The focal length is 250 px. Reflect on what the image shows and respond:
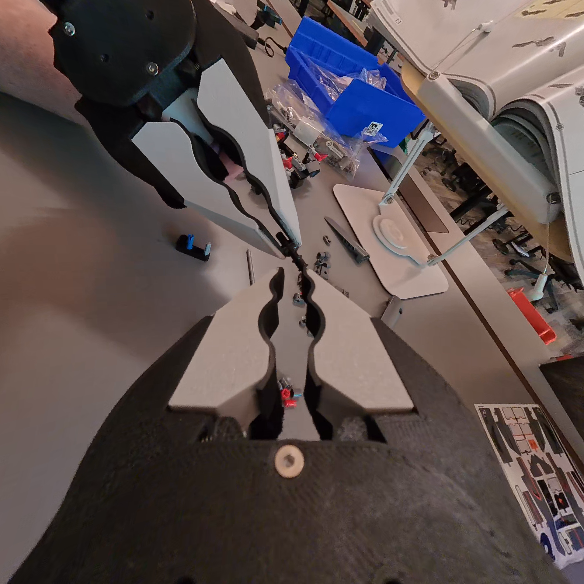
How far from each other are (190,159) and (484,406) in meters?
0.414

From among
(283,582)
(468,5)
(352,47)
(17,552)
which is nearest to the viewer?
(283,582)

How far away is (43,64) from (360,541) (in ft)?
1.147

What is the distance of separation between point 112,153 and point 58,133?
0.186 metres

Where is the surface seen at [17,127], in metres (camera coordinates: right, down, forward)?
(-0.249, -0.149, 0.222)

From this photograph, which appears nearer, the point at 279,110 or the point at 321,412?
the point at 321,412

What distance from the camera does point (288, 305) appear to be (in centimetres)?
25.9

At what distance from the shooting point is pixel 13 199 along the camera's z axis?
0.192 metres

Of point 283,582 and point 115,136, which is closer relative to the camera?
point 283,582

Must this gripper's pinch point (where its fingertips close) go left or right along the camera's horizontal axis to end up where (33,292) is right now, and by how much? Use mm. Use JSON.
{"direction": "left", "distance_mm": 179}

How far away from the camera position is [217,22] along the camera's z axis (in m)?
0.123

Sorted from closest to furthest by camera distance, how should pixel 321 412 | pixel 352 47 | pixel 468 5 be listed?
1. pixel 321 412
2. pixel 468 5
3. pixel 352 47

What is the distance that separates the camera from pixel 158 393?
0.066 meters

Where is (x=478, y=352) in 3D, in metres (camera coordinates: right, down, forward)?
(0.279, 0.091, 0.366)

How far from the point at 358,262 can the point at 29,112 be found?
0.385 m

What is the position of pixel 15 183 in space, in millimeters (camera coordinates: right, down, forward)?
(-224, -88, 199)

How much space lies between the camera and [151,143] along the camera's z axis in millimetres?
132

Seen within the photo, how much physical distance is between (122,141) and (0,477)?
186 millimetres

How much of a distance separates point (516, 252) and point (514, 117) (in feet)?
13.228

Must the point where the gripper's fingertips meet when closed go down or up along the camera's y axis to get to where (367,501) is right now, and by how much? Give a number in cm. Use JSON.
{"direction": "down", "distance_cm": 5.3}

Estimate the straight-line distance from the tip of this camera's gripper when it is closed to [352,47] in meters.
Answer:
0.723

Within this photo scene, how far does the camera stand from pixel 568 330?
2.711m

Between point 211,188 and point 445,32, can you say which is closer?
point 211,188

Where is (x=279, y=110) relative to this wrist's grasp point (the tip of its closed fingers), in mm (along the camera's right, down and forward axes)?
(-23, -310, 287)

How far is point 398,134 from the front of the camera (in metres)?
0.615

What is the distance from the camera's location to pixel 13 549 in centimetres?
11.7

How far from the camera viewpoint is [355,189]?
0.442m
